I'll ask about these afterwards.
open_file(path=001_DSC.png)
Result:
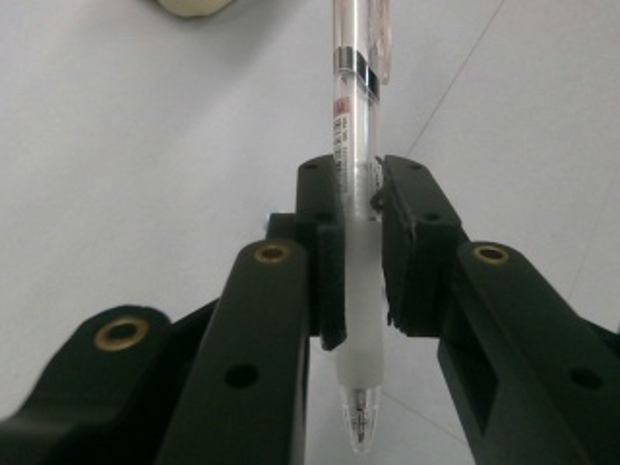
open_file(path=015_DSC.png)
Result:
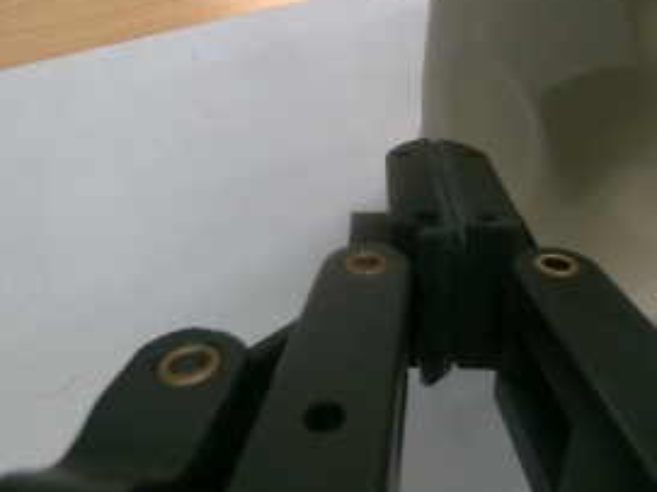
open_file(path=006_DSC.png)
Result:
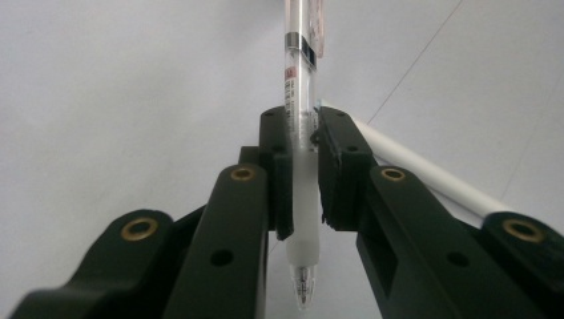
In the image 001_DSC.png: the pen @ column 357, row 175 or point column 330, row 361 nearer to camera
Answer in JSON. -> {"answer": "pen @ column 357, row 175"}
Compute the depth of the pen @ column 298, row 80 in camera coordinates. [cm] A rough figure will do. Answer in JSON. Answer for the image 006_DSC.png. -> {"answer_cm": 9}
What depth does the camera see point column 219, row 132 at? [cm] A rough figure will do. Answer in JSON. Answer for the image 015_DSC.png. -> {"answer_cm": 19}
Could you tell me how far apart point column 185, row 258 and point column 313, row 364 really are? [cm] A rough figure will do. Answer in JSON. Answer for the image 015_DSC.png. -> {"answer_cm": 11}
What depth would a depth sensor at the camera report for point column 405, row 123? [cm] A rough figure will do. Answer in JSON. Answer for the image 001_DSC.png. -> {"answer_cm": 21}
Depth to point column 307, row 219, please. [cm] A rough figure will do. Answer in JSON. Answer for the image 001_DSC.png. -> {"answer_cm": 8}
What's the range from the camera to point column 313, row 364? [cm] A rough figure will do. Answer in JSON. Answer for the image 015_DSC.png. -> {"answer_cm": 6}
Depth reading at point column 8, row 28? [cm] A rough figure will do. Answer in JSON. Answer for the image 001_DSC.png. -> {"answer_cm": 22}
